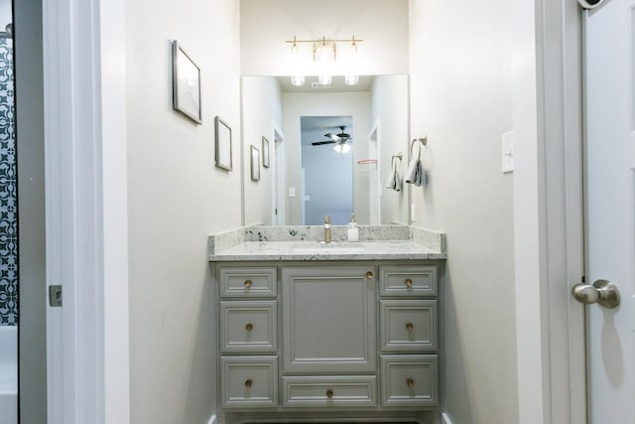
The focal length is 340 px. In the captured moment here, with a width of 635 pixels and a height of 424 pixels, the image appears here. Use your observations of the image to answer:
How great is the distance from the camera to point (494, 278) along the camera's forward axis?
113 cm

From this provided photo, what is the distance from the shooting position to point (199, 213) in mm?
1524

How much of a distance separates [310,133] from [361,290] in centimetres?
115

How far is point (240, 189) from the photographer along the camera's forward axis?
220 cm

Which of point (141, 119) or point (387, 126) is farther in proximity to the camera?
point (387, 126)

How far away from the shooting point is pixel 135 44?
3.23 feet

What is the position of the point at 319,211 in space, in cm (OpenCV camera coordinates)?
(2, -1, 228)

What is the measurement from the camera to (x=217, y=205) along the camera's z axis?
1.77 meters

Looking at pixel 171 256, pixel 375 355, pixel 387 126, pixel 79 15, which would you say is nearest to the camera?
pixel 79 15

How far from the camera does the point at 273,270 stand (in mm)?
1686

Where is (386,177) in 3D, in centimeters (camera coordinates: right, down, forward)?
(46, -23, 225)

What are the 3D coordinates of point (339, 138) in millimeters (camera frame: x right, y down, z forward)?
(151, -498, 2303)

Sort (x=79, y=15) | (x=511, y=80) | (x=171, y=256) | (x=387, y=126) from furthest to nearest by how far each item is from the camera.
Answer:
(x=387, y=126), (x=171, y=256), (x=511, y=80), (x=79, y=15)

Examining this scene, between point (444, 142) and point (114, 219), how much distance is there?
1.38 meters

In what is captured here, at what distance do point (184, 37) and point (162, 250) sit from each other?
0.85m

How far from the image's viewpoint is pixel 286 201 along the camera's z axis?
2285 millimetres

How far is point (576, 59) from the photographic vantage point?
86cm

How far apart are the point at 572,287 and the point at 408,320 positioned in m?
0.91

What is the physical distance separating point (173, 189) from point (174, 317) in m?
0.47

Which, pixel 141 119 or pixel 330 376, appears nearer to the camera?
pixel 141 119

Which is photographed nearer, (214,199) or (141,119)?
(141,119)

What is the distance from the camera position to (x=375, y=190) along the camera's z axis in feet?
7.45

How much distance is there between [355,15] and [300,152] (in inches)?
39.5
